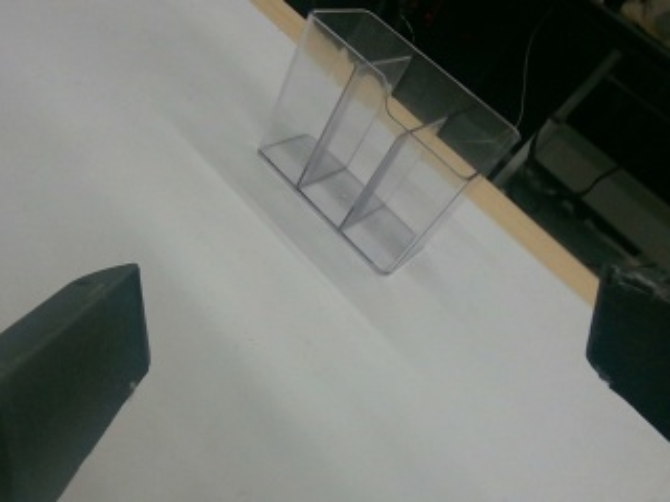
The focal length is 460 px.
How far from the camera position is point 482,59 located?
1.56 metres

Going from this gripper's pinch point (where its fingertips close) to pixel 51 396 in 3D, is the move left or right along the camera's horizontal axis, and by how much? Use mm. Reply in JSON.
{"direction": "left", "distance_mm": 45}

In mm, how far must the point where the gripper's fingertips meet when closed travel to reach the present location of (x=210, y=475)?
119

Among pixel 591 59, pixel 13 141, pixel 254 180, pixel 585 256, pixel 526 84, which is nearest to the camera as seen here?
pixel 13 141

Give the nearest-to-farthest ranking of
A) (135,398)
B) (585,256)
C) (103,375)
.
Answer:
1. (103,375)
2. (135,398)
3. (585,256)

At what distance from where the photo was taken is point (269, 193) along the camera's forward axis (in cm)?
29.5

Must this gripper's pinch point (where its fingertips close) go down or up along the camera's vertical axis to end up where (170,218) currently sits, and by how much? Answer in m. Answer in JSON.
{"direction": "up", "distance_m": 0.024}

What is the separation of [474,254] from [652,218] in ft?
4.45

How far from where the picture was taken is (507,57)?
1.53 metres

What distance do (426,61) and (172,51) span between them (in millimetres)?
199

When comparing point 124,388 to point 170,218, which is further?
point 170,218

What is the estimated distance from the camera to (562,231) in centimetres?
184.1

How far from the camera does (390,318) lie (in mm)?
271

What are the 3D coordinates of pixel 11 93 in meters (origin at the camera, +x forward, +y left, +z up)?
(0.256, 0.187, 0.091)

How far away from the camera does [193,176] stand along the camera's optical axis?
276 millimetres

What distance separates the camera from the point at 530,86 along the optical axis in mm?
1523

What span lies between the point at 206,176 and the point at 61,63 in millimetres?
123

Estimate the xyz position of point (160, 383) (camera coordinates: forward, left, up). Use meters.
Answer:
(0.191, 0.074, -0.057)

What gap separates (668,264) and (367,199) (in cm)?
152.9

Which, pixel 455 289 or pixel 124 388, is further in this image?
pixel 455 289

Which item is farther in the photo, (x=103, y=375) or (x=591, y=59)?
(x=591, y=59)

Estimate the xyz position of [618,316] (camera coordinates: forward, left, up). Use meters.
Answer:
(0.080, -0.049, -0.012)

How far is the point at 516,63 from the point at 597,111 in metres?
0.30

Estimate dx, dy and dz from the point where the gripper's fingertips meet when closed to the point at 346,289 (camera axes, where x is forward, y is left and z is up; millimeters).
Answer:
(159, -1, -17)

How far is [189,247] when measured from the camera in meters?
0.24

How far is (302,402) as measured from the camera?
0.21 metres

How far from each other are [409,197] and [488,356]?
0.11 metres
